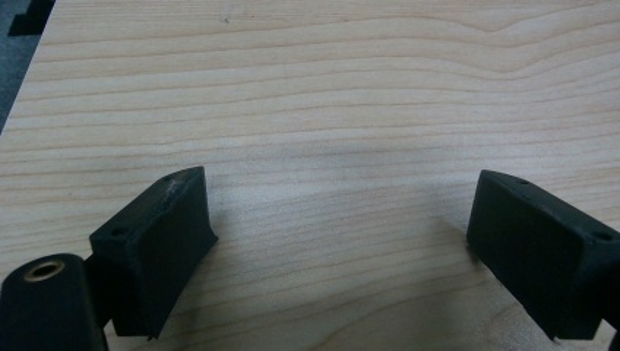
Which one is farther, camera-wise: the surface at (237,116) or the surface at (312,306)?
The surface at (237,116).

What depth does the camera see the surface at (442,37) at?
141 millimeters.

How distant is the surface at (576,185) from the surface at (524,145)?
21 millimeters.

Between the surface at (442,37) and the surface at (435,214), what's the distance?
85 millimeters.

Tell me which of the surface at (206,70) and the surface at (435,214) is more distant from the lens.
The surface at (206,70).

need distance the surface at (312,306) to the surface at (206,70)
100 millimeters.

